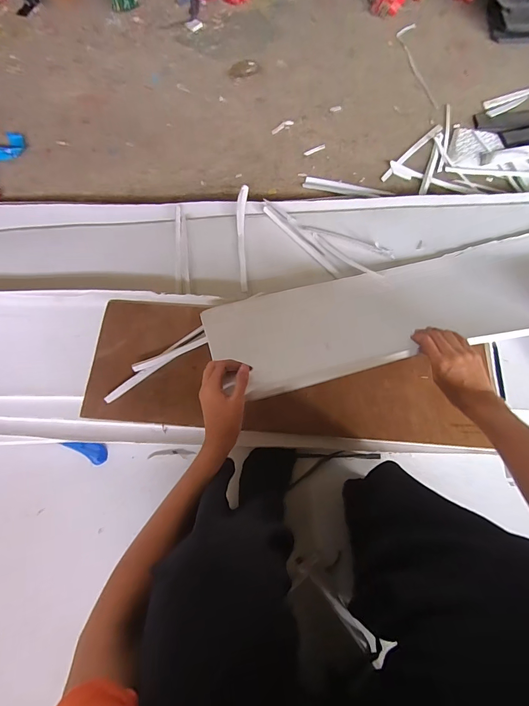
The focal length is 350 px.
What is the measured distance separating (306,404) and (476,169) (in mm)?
788

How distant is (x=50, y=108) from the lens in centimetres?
107.5

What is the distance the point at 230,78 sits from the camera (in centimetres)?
108.8

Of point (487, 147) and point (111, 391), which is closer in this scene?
point (111, 391)

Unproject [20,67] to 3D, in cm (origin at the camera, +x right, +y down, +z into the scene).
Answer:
(-79.5, -93.0, 114.5)

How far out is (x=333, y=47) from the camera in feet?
3.585

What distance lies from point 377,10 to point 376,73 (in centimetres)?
28.7

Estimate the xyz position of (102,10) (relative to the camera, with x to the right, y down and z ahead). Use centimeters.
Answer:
(-56.2, -118.5, 121.8)

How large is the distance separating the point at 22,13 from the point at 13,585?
5.721ft

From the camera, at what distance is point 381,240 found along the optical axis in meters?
0.764

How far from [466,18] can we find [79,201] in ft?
4.307

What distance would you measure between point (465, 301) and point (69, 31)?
151.6cm

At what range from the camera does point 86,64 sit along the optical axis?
1.122 metres

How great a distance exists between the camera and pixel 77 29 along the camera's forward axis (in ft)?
3.869

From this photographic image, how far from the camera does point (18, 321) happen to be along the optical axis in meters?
0.693

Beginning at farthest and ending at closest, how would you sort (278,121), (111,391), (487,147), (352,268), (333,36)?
(333,36)
(278,121)
(487,147)
(352,268)
(111,391)

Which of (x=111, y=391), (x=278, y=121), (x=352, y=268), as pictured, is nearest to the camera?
(x=111, y=391)

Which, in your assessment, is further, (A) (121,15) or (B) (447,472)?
(A) (121,15)

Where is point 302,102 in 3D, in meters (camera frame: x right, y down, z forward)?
(0.110, -0.722, 1.015)

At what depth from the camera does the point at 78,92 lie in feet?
3.565

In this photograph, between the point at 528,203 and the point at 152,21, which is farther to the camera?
the point at 152,21

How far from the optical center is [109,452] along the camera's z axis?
637 mm

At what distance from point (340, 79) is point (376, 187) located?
15.79 inches
